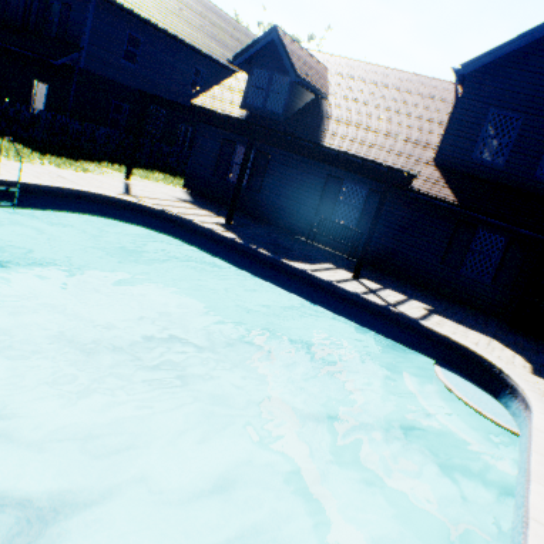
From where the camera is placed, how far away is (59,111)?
24.3m

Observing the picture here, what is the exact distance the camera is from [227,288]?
13200 millimetres

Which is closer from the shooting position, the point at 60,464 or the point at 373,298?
the point at 60,464

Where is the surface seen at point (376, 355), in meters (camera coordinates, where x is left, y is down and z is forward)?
(-2.61, 2.06, 10.93)

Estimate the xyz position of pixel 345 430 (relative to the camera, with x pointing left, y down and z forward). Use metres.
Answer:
(-1.41, 3.00, 8.38)

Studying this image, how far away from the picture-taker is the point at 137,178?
62.0 feet

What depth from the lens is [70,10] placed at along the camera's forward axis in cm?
2341

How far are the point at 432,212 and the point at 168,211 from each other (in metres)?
8.43

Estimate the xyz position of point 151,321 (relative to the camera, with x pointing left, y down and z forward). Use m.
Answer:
(3.11, 1.32, 12.52)

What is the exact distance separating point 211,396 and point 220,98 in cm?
1400

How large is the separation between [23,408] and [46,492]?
196cm

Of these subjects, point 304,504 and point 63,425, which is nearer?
point 304,504

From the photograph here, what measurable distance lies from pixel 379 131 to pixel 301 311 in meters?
8.58

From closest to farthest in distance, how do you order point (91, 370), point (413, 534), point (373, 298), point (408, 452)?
point (413, 534), point (408, 452), point (91, 370), point (373, 298)

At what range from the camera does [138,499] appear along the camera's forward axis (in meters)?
6.62

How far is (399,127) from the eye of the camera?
55.5 feet

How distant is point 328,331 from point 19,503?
732cm

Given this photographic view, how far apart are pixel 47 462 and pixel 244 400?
12.0 ft

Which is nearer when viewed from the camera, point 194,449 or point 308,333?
point 194,449

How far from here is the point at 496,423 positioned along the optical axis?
7.73m

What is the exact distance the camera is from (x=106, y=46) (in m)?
23.9

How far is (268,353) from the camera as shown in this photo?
41.2 ft

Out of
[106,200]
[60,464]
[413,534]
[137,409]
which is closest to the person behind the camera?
[413,534]
